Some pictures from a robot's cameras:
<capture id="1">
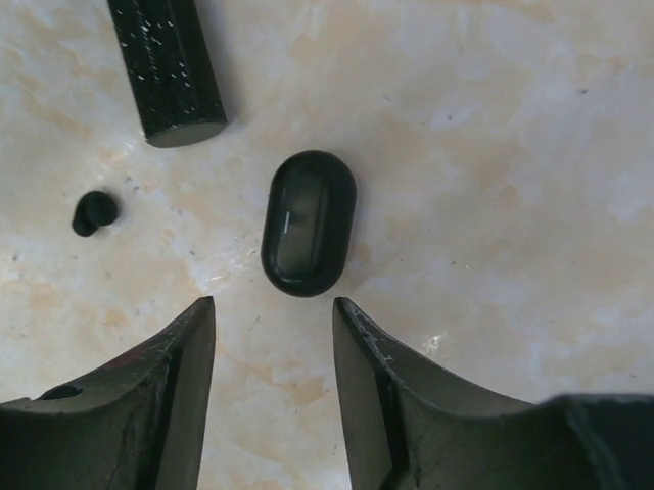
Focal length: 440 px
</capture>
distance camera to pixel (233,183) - 22.1 centimetres
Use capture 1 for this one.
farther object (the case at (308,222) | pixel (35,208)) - pixel (35,208)
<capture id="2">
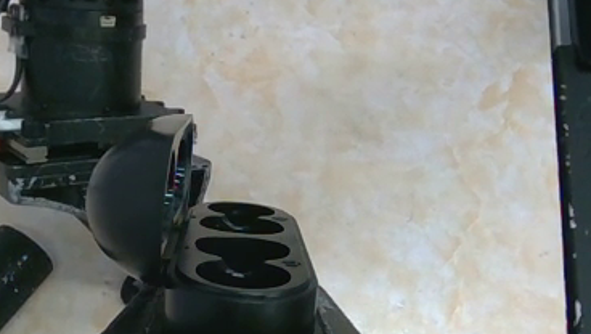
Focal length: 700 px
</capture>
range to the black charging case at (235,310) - 9.7 centimetres
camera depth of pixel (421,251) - 42.3 centimetres
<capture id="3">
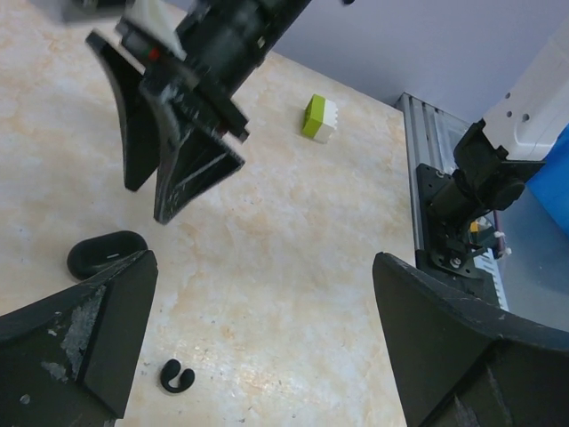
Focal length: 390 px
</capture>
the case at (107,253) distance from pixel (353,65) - 60.7 centimetres
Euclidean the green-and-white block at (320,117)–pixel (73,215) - 35.1 centimetres
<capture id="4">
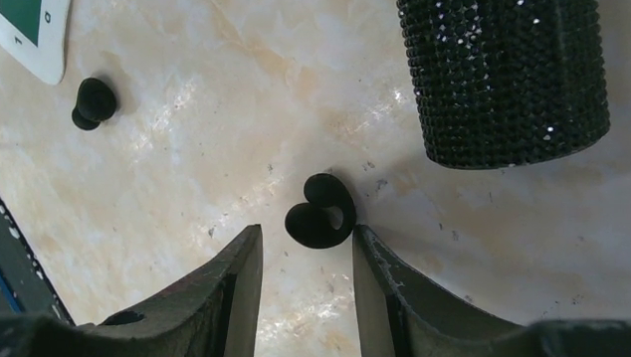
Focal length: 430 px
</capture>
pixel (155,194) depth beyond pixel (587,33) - 12.7 centimetres
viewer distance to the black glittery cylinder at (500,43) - 8.1 centimetres
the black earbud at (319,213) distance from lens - 14.8 centimetres
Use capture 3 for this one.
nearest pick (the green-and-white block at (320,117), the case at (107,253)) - the case
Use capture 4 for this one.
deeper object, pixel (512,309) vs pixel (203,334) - pixel (512,309)
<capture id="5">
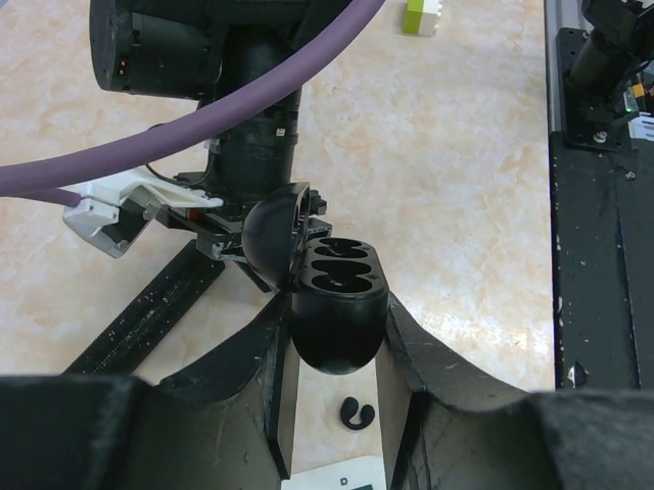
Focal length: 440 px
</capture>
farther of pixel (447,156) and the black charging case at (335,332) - pixel (447,156)
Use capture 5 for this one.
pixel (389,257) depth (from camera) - 41.4 centimetres
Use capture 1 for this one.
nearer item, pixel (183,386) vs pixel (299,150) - pixel (183,386)
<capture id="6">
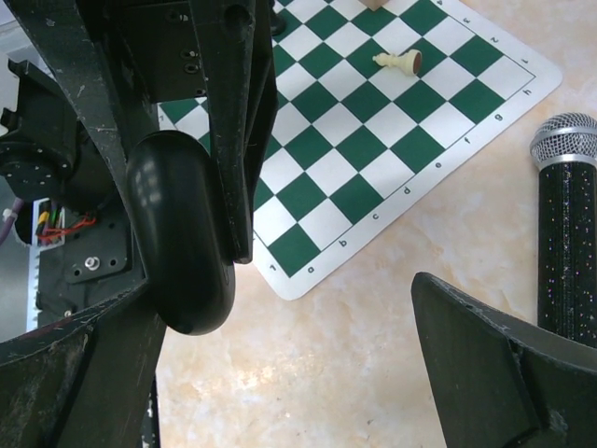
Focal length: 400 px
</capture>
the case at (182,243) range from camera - 12.0 centimetres
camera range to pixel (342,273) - 35.4 centimetres
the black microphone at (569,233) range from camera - 29.1 centimetres
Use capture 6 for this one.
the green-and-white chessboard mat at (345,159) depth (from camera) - 38.8 centimetres
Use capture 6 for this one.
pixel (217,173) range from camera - 13.1 centimetres
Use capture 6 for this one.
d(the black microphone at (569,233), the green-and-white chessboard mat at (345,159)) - 19.4 centimetres
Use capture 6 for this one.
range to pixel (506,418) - 8.2 centimetres
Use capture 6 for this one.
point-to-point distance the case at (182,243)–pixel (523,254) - 30.1 centimetres
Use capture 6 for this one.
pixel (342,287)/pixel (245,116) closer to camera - pixel (245,116)
